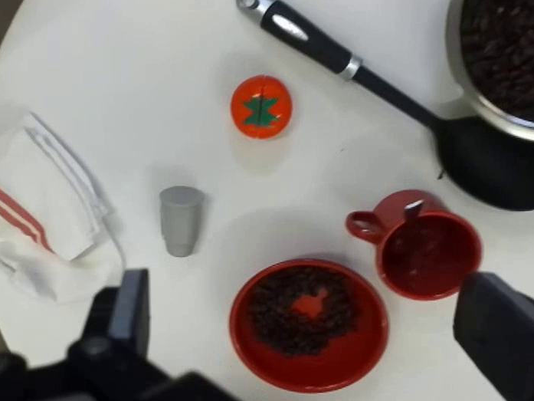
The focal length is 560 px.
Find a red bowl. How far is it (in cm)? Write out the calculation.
Pixel: (319, 373)
Opposite edges: (229, 326), (388, 326)
Size in the image = 388 - 229 = 159 px
True size ≈ 15.7 cm
Depth = focal length * true size / size in the image = 560 * 15.7 / 159 = 55.3 cm
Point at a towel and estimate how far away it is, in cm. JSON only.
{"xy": [22, 183], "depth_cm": 60.1}
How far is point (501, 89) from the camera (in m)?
0.473
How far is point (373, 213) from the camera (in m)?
0.560
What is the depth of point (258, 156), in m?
0.590
